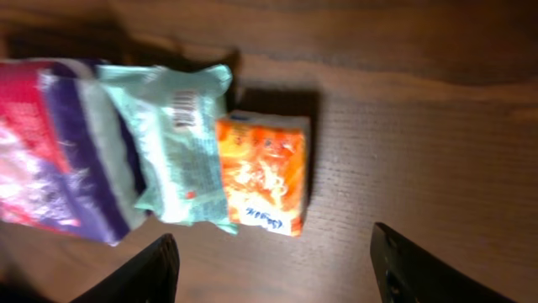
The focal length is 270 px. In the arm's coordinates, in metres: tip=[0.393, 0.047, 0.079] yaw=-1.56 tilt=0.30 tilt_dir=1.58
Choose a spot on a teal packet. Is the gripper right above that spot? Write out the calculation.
Teal packet: pixel (181, 143)
Spot straight below the gripper: (299, 174)
Offset right in the picture ≈ -0.073 m
Offset up in the picture ≈ 0.007 m
Picture right, in the arm's axes = (cos(yaw), sin(yaw)) = (cos(-1.56), sin(-1.56)) = (0.011, -1.000)
Picture up, in the arm's axes = (-sin(yaw), cos(yaw)) = (1.000, 0.011)
Move = offset right * picture right + offset up * picture up = -0.073 * (0.011, -1.000) + 0.007 * (1.000, 0.011) = (0.006, 0.073) m
Target = tip + move = (0.393, 0.047) + (0.006, 0.073) = (0.399, 0.120) m
Length of the move = sqrt(0.006^2 + 0.073^2) = 0.073 m
Lined up (within 0.02 m)? 0.073 >= 0.02, so no
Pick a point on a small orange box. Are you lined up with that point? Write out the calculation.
Small orange box: pixel (262, 172)
Spot straight below the gripper: (299, 174)
Offset right in the picture ≈ -0.020 m
Offset up in the picture ≈ -0.003 m
Picture right, in the arm's axes = (cos(yaw), sin(yaw)) = (cos(-1.56), sin(-1.56)) = (0.011, -1.000)
Picture up, in the arm's axes = (-sin(yaw), cos(yaw)) = (1.000, 0.011)
Move = offset right * picture right + offset up * picture up = -0.020 * (0.011, -1.000) + (-0.003) * (1.000, 0.011) = (-0.003, 0.020) m
Target = tip + move = (0.393, 0.047) + (-0.003, 0.020) = (0.390, 0.067) m
Length of the move = sqrt((-0.003)^2 + 0.020^2) = 0.02022 m
Lined up (within 0.02 m)? 0.02022 >= 0.02, so no
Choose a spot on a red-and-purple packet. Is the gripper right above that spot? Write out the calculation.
Red-and-purple packet: pixel (50, 151)
Spot straight below the gripper: (299, 174)
Offset right in the picture ≈ -0.149 m
Offset up in the picture ≈ 0.002 m
Picture right, in the arm's axes = (cos(yaw), sin(yaw)) = (cos(-1.56), sin(-1.56)) = (0.011, -1.000)
Picture up, in the arm's axes = (-sin(yaw), cos(yaw)) = (1.000, 0.011)
Move = offset right * picture right + offset up * picture up = -0.149 * (0.011, -1.000) + 0.002 * (1.000, 0.011) = (0.000, 0.149) m
Target = tip + move = (0.393, 0.047) + (0.000, 0.149) = (0.393, 0.196) m
Length of the move = sqrt(0.000^2 + 0.149^2) = 0.149 m
Lined up (within 0.02 m)? 0.149 >= 0.02, so no
